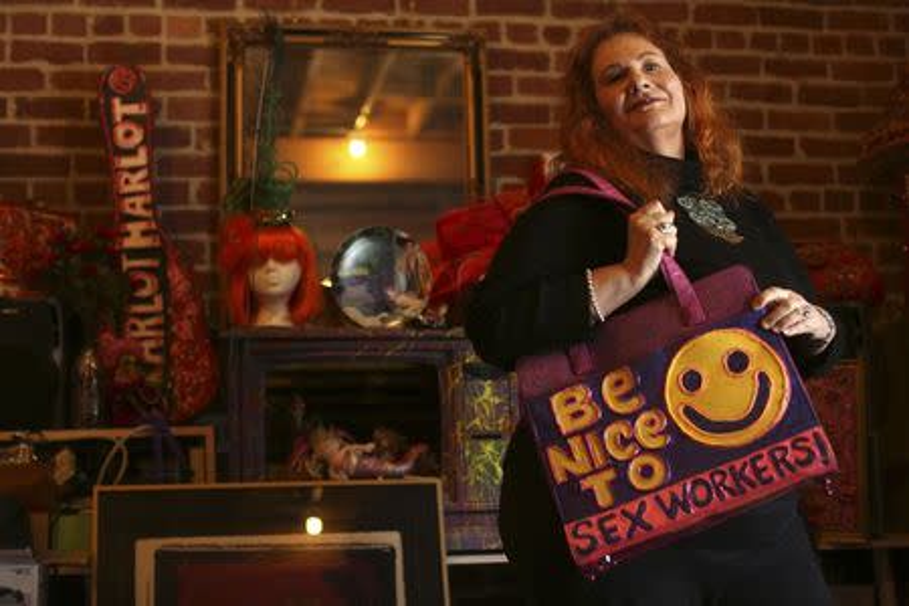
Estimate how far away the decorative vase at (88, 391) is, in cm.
313.1
